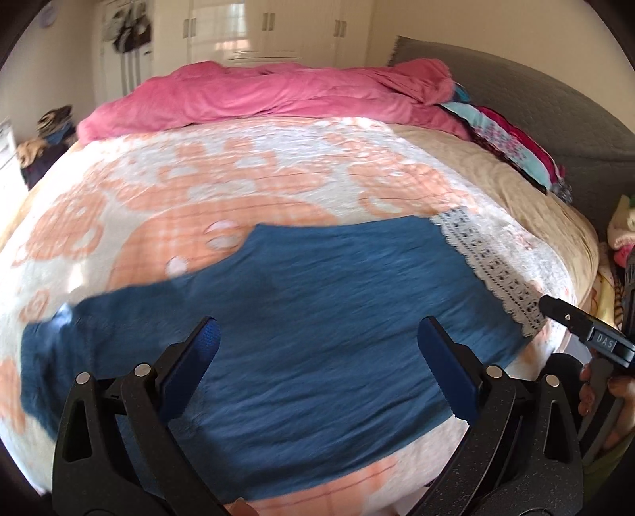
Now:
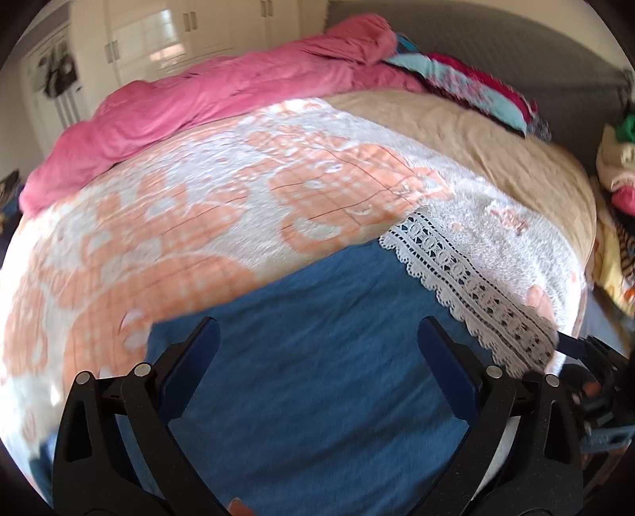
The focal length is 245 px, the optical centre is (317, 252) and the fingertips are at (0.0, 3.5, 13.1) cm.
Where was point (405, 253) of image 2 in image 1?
[446, 231]
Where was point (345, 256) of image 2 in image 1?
[408, 220]
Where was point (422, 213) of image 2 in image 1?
[460, 208]
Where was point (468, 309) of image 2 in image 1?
[487, 274]
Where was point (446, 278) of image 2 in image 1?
[473, 251]
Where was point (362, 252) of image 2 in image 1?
[419, 221]
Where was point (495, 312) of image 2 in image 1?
[505, 279]
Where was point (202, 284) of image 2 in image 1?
[294, 216]
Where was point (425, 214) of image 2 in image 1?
[463, 210]
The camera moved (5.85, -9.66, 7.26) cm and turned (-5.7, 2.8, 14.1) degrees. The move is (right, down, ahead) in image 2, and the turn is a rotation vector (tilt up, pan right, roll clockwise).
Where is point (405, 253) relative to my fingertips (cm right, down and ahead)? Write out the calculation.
Same point in image 1: (446, 231)
Lens distortion: too large to triangulate
Depth by eye ≈ 21.4 cm
Right of the camera ≈ 8.0 cm
Down from the camera ≈ 0.1 cm
Offset = (right, down, depth) - fingertips = (8.0, 0.1, 21.4) - (0.0, 3.5, 13.1) = (8.0, -3.4, 8.3) cm
Between the fingers? no
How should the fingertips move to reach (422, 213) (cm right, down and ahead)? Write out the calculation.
Same point in image 1: (460, 208)
Lens distortion: too large to triangulate
Depth by eye ≈ 22.2 cm
Right of the camera ≈ 10.3 cm
Down from the camera ≈ -3.9 cm
Offset = (right, down, depth) - fingertips = (10.3, -3.9, 22.2) - (0.0, 3.5, 13.1) = (10.3, -7.4, 9.1) cm
Between the fingers? no
